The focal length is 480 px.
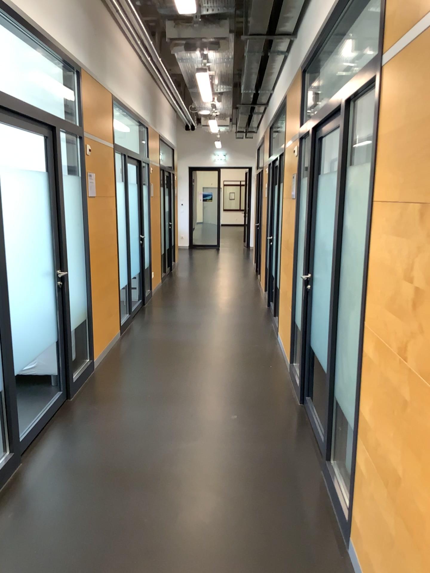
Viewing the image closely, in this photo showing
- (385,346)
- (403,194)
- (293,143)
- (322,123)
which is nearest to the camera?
(403,194)

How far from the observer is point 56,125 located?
334 centimetres

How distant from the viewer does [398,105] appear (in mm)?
1533

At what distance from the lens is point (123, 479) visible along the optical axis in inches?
105

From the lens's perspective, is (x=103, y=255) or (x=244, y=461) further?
(x=103, y=255)

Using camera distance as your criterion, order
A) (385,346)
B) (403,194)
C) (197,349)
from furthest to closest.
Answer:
(197,349) > (385,346) > (403,194)

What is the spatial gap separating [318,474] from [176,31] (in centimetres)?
402

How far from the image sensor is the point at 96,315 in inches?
173

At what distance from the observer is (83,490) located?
2.57 metres

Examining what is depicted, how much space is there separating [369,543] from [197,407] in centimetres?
193

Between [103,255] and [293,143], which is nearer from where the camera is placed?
[293,143]

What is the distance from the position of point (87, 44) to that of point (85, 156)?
97 centimetres

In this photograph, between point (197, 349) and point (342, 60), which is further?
point (197, 349)

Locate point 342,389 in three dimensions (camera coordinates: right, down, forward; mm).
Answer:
(612, 521, 2262)

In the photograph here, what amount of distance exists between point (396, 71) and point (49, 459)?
2704 millimetres

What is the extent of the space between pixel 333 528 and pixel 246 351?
2.63 m

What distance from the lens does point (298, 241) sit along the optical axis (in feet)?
13.1

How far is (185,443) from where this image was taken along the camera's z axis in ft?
10.1

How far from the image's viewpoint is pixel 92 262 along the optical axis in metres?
4.25

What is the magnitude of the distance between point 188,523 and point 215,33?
4.09 meters

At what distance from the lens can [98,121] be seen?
4.35m

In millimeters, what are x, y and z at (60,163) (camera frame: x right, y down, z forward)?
(-1127, -857, 3484)

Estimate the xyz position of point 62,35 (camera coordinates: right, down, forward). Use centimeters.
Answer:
(-113, -182, 354)
